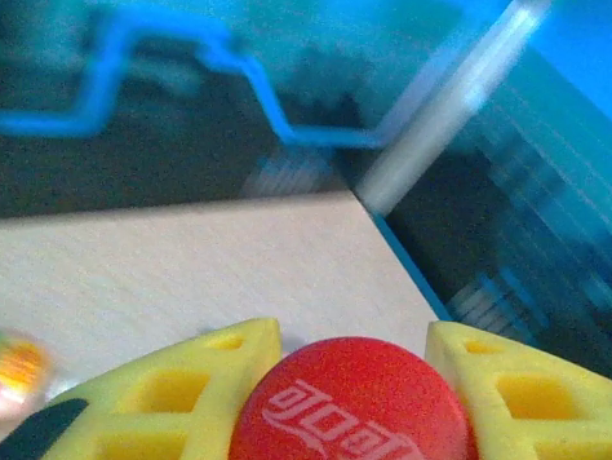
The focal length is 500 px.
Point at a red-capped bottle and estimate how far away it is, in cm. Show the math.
Location: (351, 430)
Edges: (245, 405), (461, 405)
Span in the image = 461 - 245 = 216 px
Real span ≈ 2.8 cm
Distance from the camera = focal length · real span / span in the image = 500 · 2.8 / 216 = 6.5 cm
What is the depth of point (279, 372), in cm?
7.0
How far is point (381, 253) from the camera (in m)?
0.881
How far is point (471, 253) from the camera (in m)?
0.842
